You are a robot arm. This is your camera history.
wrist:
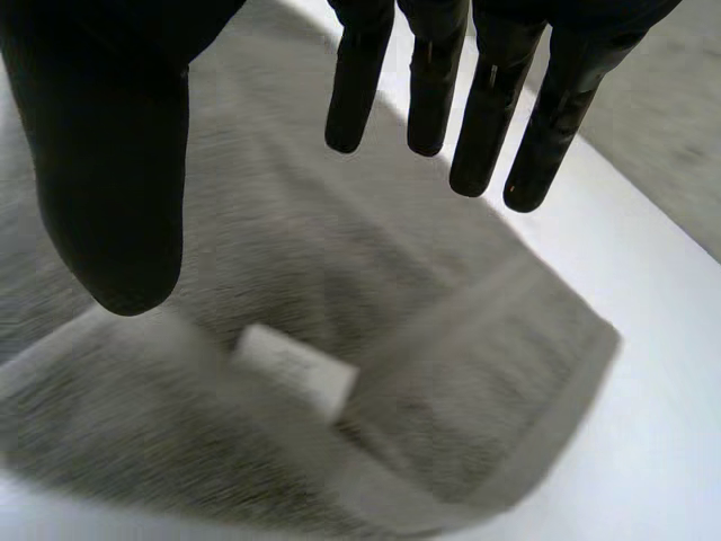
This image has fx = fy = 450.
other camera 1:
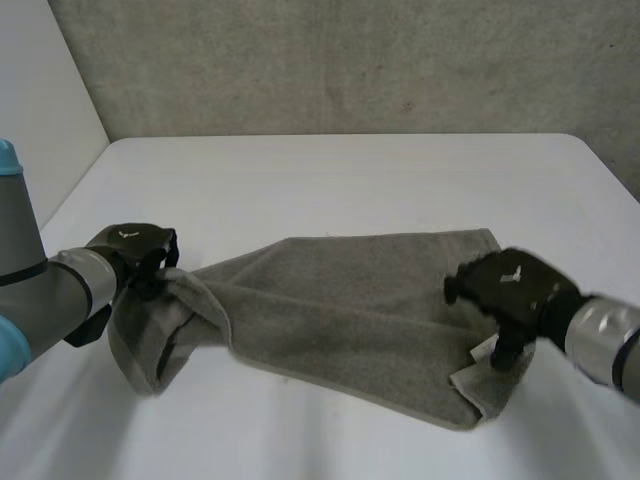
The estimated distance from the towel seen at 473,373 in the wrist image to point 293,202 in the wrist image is 0.149 m.
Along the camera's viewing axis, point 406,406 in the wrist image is 0.224 m out.
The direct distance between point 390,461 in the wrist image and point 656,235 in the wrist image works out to 0.516 m.
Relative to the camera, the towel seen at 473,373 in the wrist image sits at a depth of 0.258 m.
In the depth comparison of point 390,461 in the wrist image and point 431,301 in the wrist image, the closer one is point 390,461 in the wrist image.
